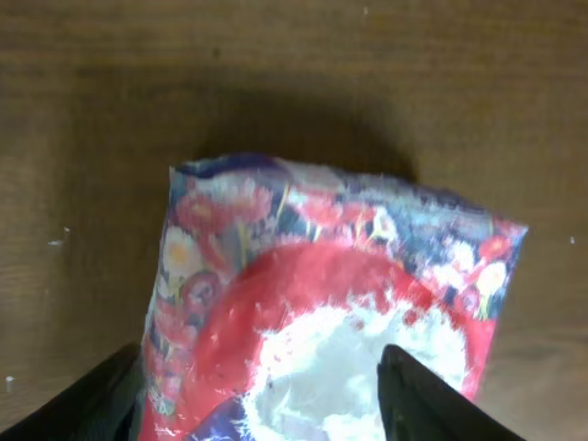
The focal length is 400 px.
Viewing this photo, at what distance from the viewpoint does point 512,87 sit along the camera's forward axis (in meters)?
0.211

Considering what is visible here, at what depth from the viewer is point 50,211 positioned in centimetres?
13.2

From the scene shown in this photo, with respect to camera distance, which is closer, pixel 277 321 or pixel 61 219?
pixel 277 321

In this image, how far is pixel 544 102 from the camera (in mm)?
224

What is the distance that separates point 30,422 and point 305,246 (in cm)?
7.5

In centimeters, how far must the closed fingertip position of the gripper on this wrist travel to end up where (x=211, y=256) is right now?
3.3

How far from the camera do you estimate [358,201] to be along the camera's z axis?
120 mm

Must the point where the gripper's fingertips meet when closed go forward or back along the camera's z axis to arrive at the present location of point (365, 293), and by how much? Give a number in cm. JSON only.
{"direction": "forward", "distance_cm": 2.7}

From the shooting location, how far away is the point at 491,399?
267 mm

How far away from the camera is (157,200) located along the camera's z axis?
5.77 inches

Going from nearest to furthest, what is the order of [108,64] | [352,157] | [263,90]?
[108,64] < [263,90] < [352,157]

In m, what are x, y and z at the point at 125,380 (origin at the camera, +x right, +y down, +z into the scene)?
(-0.035, 0.033, 0.079)

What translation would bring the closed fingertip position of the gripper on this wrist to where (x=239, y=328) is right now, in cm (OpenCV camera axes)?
(-0.6, -0.5, 1.2)

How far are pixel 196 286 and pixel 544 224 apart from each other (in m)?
0.223

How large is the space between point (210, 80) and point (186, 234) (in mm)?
66

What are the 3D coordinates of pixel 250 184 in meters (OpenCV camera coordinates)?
(-0.012, -0.010, 0.109)

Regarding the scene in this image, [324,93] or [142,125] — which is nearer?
[142,125]

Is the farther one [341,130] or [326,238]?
[341,130]

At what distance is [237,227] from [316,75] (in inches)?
3.35

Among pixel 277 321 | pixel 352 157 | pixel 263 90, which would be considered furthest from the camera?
pixel 352 157

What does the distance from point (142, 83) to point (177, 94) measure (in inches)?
0.49

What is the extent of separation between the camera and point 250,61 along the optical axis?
0.493 feet

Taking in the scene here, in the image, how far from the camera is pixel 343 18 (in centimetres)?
16.3

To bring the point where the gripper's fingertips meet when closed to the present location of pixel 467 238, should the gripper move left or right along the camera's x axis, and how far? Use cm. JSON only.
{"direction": "right", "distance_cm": 6.7}

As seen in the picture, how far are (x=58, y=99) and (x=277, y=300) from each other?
9.8 centimetres

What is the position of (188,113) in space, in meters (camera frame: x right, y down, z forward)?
(-0.039, -0.040, 0.144)

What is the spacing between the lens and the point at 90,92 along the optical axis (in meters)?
0.129
